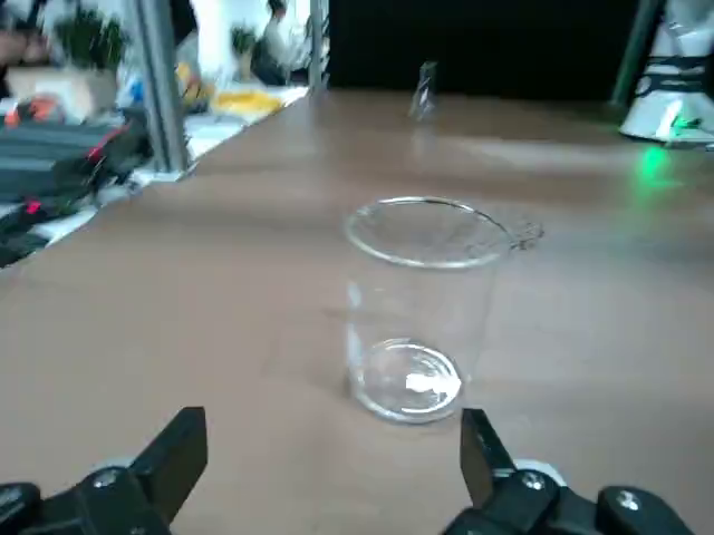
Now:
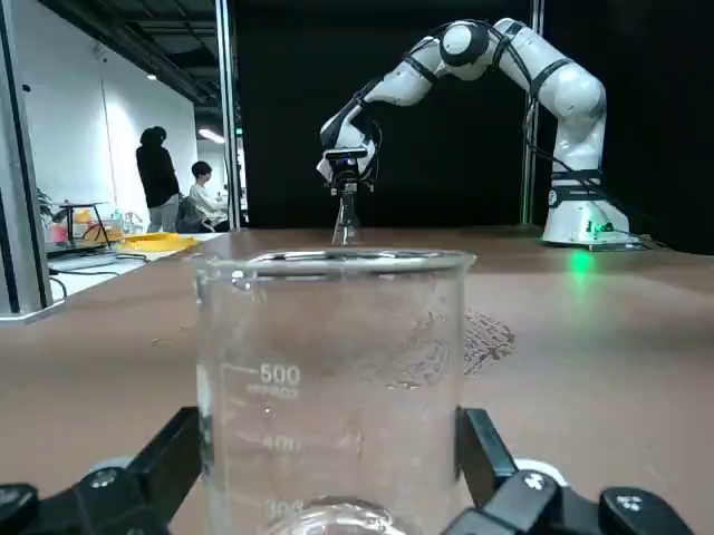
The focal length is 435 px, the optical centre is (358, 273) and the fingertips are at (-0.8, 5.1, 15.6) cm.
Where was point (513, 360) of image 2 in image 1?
[537, 252]
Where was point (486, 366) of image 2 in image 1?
[514, 254]
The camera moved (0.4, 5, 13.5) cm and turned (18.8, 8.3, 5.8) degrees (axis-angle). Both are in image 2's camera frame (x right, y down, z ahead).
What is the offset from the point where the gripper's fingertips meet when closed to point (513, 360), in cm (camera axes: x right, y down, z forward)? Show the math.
In image 1: (537, 252)
Lens distortion: small
With the camera's turn undone = (537, 252) rotated by (-18.8, -8.3, -5.8) degrees = (475, 381)
Parallax in x = 475 - 513 = -38 px
Pixels from centre = 475 - 358 = 117 px
Depth = (focal length × move right - pixels from centre × move ahead) / parallax = (435 × 0.4 - 117 × 13.5) / (-38) = (174 - 1579.5) / (-38) = -1405.5 / (-38) = 37.0 cm
Right of the camera = (x - centre x) × depth / focal length = (513 - 358) × 37.0 / 435 = 13.2 cm
Down from the camera = (y - centre y) × depth / focal length = (360 - 273) × 37.0 / 435 = 7.4 cm
From the fingertips = (right, down, depth) - fingertips = (13.2, 7.4, 37.0) - (-0.8, 5.1, 15.6) = (14.0, 2.3, 21.4) cm
If I closed now, would that point be between the fingertips? no
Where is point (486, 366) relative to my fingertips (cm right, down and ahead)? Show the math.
In image 1: (514, 254)
Lens distortion: small
With the camera's turn undone = (514, 254) rotated by (-18.8, -8.3, -5.8) degrees = (454, 385)
Parallax in x = 454 - 486 = -32 px
Pixels from centre = 454 - 358 = 96 px
Depth = (focal length × move right - pixels from centre × move ahead) / parallax = (435 × 0.4 - 96 × 13.5) / (-32) = (174 - 1296) / (-32) = -1122 / (-32) = 35.1 cm
Right of the camera = (x - centre x) × depth / focal length = (486 - 358) × 35.1 / 435 = 10.3 cm
Down from the camera = (y - centre y) × depth / focal length = (366 - 273) × 35.1 / 435 = 7.5 cm
From the fingertips = (right, down, depth) - fingertips = (10.3, 7.5, 35.1) - (-0.8, 5.1, 15.6) = (11.1, 2.4, 19.5) cm
If I closed now, would that point be between the fingertips? no
